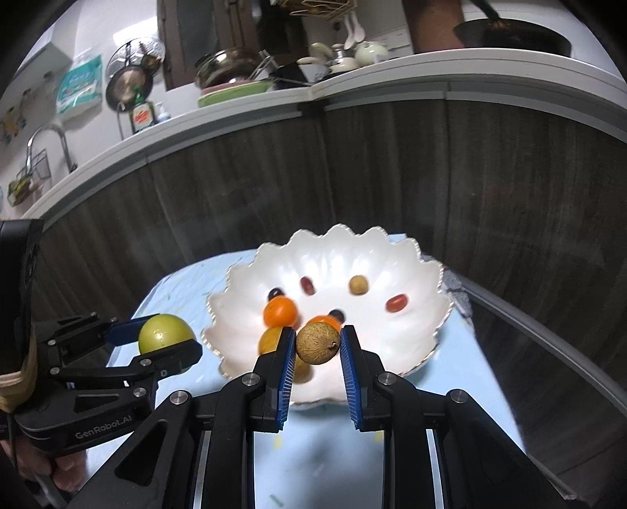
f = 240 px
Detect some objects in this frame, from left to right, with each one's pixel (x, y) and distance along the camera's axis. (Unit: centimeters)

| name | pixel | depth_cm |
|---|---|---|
| green dish soap bottle | [143, 116] | 61.2 |
| green plate | [254, 87] | 65.8 |
| orange fruit | [281, 311] | 28.5 |
| dark blueberry | [337, 314] | 29.7 |
| white scalloped bowl | [395, 303] | 29.1 |

